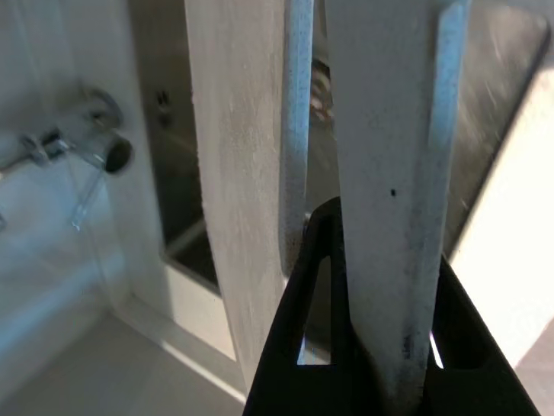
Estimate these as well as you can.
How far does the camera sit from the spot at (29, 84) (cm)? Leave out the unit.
65.9
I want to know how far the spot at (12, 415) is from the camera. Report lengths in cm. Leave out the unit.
87.3
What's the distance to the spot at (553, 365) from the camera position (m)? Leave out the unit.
1.592
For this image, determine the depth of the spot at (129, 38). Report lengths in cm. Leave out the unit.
60.7
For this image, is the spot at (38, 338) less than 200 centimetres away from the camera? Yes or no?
Yes.
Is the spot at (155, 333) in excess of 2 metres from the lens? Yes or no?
No.
